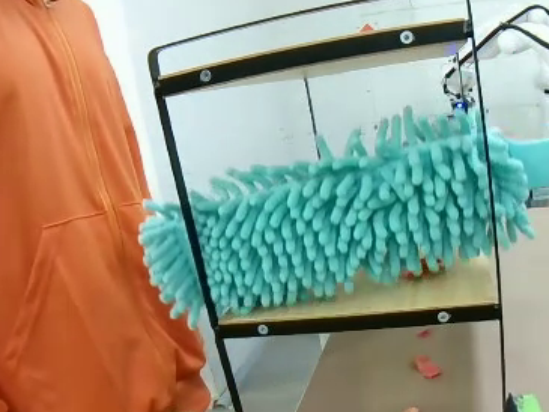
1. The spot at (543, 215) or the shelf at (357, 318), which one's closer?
the shelf at (357, 318)
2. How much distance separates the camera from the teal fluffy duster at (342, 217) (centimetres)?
35.1 cm
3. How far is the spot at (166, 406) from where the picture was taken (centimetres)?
64.3 cm
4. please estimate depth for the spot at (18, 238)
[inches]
20.4 in
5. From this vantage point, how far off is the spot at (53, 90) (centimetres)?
56.9 cm
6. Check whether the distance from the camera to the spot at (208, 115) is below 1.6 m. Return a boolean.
false
